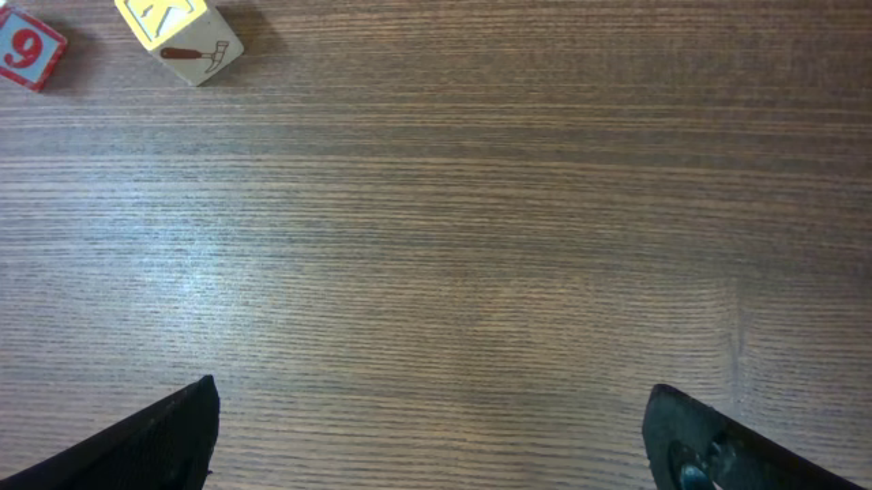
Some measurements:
If every pixel's x is replaced by the image width minus x, which side of the airplane-marked cube located at column 180, row 27 does the red-edged cube located at column 32, row 42 land on, left or right?
=> Right.
After mirroring the image left-to-right, on which side of the gripper, right or left, would the red-edged cube located at column 32, row 42 sit?
=> Right.
Which way should the camera turn, right or left, for the airplane-marked cube located at column 180, row 27 to still be visible after whatever is at the centre of the current view has left the frame?
=> Left.
